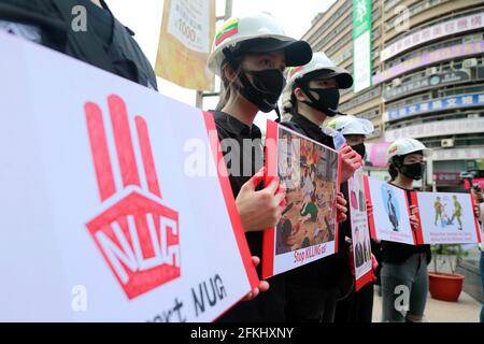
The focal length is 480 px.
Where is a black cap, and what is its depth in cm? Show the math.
Position in the image: (274, 44)
Opposite edges: (239, 44), (312, 54)
Apparent span = sqrt((312 - 239)^2 + (54 - 44)^2) = 74 px
True span ≈ 22.6 cm
Distance from the camera = focal length * true span / apparent span = 480 * 22.6 / 74 = 146.6 cm
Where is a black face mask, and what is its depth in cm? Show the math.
Position in the image: (262, 88)
Opposite edges: (240, 88), (285, 85)
Apparent span = sqrt((285 - 240)^2 + (88 - 85)^2) = 45 px
True span ≈ 13.0 cm
Distance from the camera = focal length * true span / apparent span = 480 * 13.0 / 45 = 138.7 cm
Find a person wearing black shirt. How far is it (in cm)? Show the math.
Position in the image: (241, 142)
Opposite edges: (250, 15), (256, 320)
Apparent span = sqrt((256 - 250)^2 + (320 - 15)^2) = 305 px
True span ≈ 87.7 cm
Distance from the camera = focal length * true span / apparent span = 480 * 87.7 / 305 = 138.0 cm
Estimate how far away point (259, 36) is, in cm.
138.7
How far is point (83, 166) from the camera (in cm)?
75.1
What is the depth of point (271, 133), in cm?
116.6
